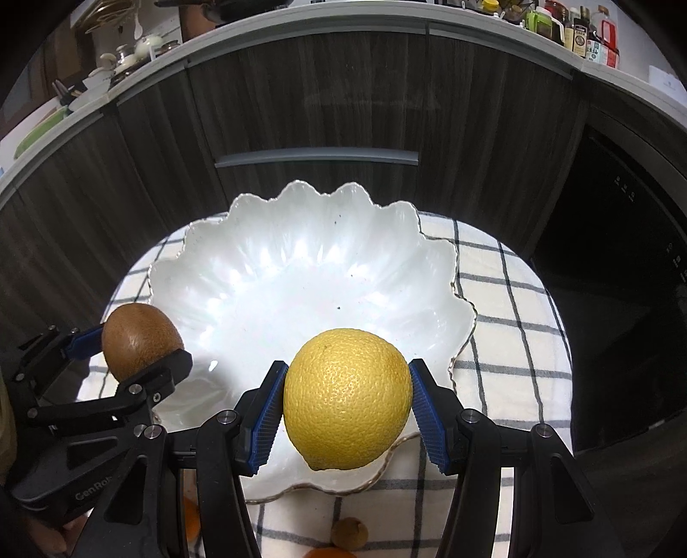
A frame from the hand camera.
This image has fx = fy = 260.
> I'd like the distance from the camera to the checked cloth at (507, 309). (in m) Answer in JSON.
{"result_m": 0.244}
> So how far away from us is the round dimpled yellow lemon at (347, 396) in this picture (m)? Answer in JSON.
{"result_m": 0.086}
> Can you tell how far the surface at (359, 518) is from the camera (m)? Answer in JSON.
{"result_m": 0.144}
> Say whether the surface at (284, 112) sits closer to the lens than the surface at (400, 94) does. Answer in JSON.
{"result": false}
> Guess how far the surface at (491, 398) is from the lens. (in m) Answer in JSON.
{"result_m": 0.192}
> If you measured straight from the round dimpled yellow lemon at (347, 396) to the surface at (321, 426) with a ruler, what would you get (m)? Answer in JSON.
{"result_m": 0.014}
> From where this photo was taken, how far away is the surface at (126, 239) (m)? Answer in JSON.
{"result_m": 0.710}
> For my depth test, please say which of the surface at (470, 197) and the surface at (321, 426) is the farther object. Answer in JSON.
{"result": "surface at (470, 197)"}
